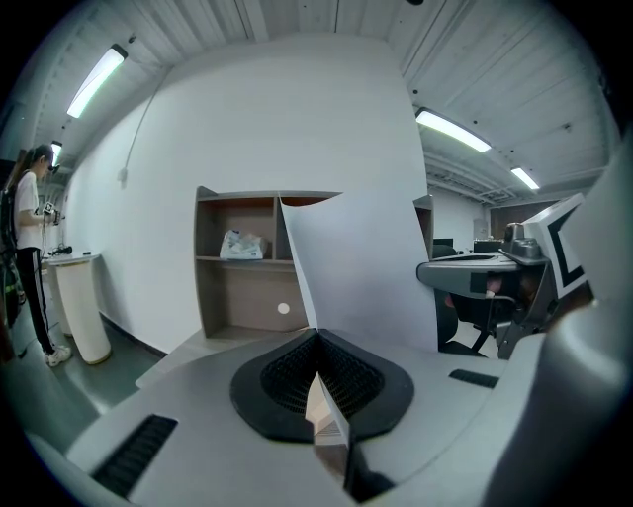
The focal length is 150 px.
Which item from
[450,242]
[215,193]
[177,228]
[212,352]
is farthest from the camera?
[450,242]

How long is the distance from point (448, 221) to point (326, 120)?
3497 millimetres

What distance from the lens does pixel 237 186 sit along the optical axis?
0.58 meters

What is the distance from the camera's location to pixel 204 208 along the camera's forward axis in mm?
487

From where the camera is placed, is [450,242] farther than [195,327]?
Yes

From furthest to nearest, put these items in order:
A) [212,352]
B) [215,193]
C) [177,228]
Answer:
1. [177,228]
2. [215,193]
3. [212,352]

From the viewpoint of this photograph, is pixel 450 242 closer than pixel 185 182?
No

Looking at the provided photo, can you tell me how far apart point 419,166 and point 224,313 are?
116.5 cm

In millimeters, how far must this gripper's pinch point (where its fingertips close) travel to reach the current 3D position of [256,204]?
550

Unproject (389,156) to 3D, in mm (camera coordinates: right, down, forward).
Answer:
(336, -449, 574)

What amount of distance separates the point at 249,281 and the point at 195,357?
0.36 meters

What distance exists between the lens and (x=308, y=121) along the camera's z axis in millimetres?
558

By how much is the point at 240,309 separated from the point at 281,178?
603 millimetres

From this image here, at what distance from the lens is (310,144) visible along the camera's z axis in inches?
22.44

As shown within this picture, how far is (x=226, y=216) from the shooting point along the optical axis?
0.58m

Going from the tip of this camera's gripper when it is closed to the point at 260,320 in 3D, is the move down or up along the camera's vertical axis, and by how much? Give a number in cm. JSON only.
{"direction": "down", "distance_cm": 24.3}

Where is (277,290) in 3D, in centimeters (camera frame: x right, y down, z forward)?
(-16.2, 15.2, 60.9)

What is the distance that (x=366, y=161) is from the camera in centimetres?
57.7

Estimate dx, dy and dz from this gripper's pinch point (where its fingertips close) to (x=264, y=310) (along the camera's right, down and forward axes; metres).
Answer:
(-0.234, 0.192, 0.506)

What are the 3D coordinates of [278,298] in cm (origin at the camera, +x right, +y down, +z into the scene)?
(-16.0, 18.7, 61.2)

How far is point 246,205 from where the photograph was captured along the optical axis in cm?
54.9

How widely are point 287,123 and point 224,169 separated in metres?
0.37

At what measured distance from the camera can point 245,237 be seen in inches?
19.40

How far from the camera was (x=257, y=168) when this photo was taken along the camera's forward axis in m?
0.58

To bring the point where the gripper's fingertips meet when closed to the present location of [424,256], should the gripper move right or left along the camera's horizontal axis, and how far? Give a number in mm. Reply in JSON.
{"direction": "right", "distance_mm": 123}

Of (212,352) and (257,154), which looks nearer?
(212,352)

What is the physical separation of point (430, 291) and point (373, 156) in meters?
0.65
